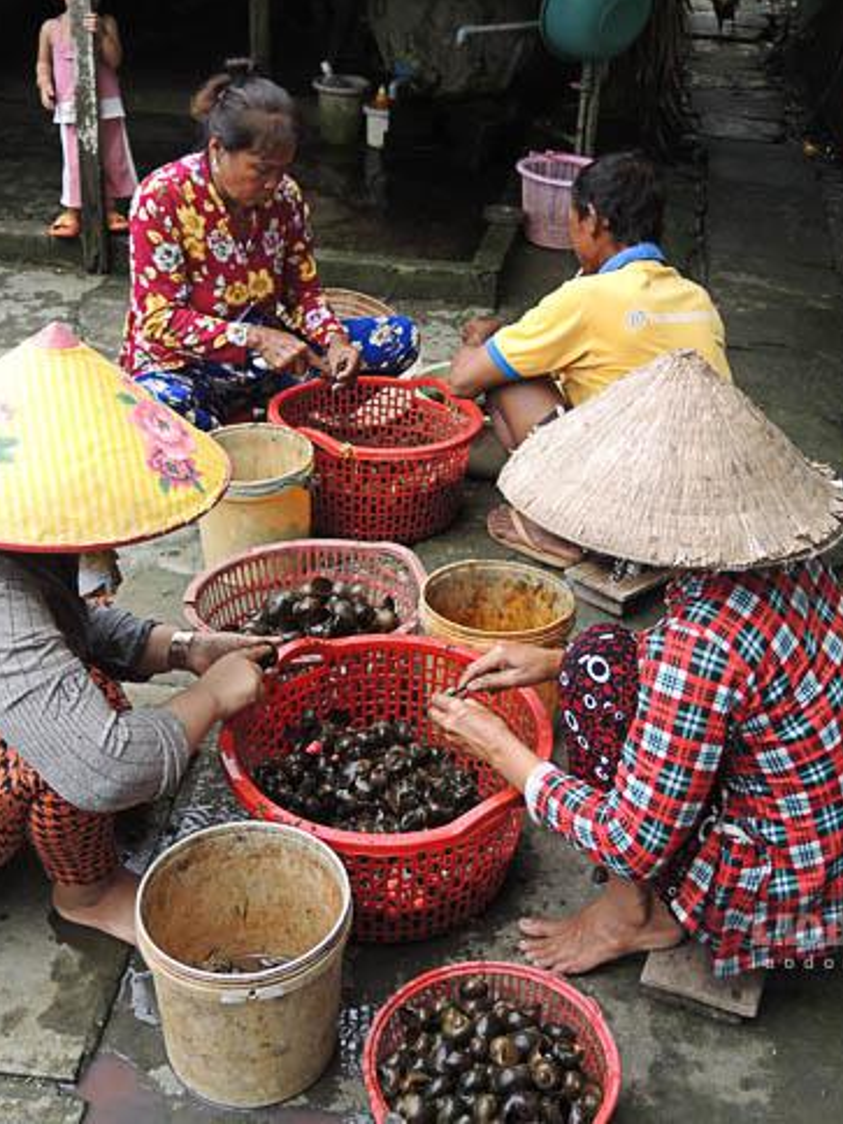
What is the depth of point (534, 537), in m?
4.219
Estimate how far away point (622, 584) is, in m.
4.008
